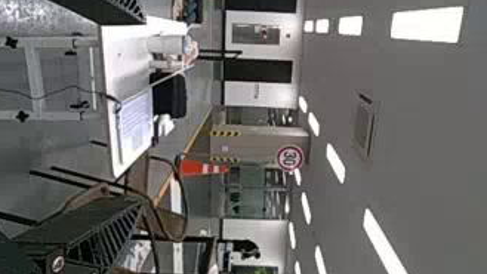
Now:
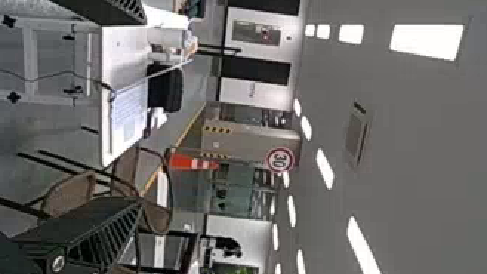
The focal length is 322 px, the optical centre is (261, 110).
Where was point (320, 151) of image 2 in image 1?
[329, 146]
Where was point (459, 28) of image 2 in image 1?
[459, 10]
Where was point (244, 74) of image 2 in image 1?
[247, 76]
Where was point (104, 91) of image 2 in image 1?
[109, 102]
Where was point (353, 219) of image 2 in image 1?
[368, 211]
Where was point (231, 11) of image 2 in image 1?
[229, 14]
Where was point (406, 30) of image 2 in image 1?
[405, 16]
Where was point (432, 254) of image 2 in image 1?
[451, 239]
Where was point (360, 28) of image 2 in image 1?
[359, 19]
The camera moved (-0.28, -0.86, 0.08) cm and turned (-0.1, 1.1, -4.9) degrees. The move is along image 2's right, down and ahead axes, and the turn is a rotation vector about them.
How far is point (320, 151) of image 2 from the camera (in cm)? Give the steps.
Same point in image 1: (329, 146)
Lens distortion: small
Corrected for the turn = (329, 146) rotated by (0.1, -1.1, 4.9) degrees = (319, 151)
Disparity in x = 319 - 320 = -1 px, too small to triangulate
Depth ~ 602.9 cm
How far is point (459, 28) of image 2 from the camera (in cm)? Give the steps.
Same point in image 1: (459, 10)
Lens distortion: small
Corrected for the turn = (459, 10) rotated by (0.1, -1.1, 4.9) degrees = (458, 27)
Disparity in x = 458 - 459 = -1 px, too small to triangulate
Depth ~ 240.0 cm
